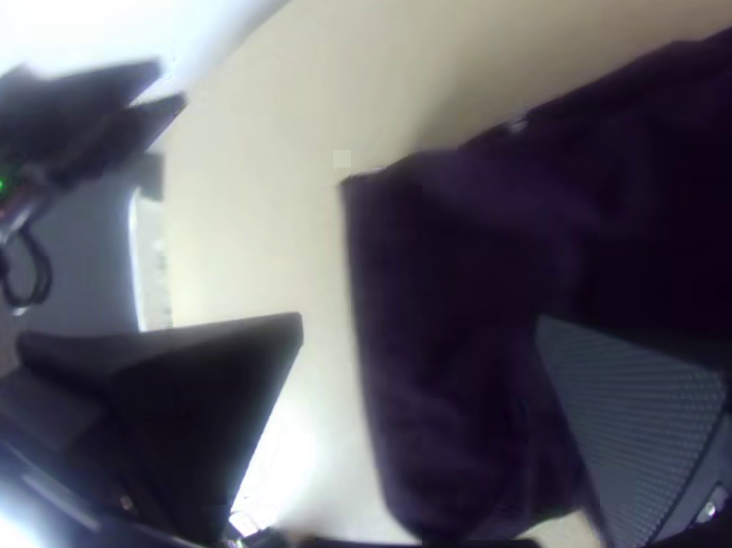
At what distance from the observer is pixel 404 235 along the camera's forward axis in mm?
166

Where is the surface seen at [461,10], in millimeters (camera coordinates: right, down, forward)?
(53, -159, 186)

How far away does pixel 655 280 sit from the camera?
9.7cm

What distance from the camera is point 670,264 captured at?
0.093m

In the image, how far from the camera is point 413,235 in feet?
0.533

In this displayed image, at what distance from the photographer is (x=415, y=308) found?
157 millimetres

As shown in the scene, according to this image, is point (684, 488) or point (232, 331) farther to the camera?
point (232, 331)

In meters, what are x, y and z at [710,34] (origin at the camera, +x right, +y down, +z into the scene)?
(0.154, -0.106, 0.093)

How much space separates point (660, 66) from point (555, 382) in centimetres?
13.3

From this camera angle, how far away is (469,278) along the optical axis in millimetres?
142

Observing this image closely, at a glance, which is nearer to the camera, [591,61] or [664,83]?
[664,83]

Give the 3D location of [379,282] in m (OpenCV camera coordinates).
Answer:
(0.006, 0.004, 0.177)

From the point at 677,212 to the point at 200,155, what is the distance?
1.720ft

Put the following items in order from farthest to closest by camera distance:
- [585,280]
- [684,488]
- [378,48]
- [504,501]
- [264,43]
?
[264,43] → [378,48] → [504,501] → [585,280] → [684,488]

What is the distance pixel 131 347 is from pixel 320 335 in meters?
0.250

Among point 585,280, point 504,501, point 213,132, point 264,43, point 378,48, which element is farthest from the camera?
point 213,132

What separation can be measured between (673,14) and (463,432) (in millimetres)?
215

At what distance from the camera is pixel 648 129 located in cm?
9.3

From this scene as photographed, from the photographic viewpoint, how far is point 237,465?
0.076m

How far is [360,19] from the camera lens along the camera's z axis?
0.803ft

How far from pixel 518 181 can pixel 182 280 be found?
547 millimetres

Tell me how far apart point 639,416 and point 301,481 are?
393 millimetres

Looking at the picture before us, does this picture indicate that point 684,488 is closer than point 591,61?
Yes
